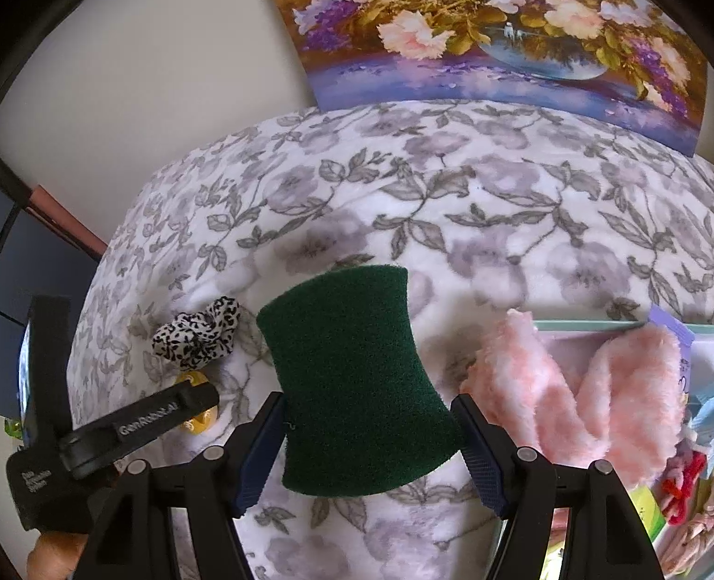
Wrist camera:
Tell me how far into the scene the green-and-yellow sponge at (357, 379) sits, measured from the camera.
That's 102 millimeters.
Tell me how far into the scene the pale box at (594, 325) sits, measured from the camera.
That's 122 millimeters.
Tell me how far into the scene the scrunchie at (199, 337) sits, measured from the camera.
That's 183 millimeters.
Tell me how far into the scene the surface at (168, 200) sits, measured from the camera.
That's 407 millimeters.
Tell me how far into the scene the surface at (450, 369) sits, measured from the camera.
That's 164 millimeters.
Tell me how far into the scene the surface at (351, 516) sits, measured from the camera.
That's 138 millimeters.
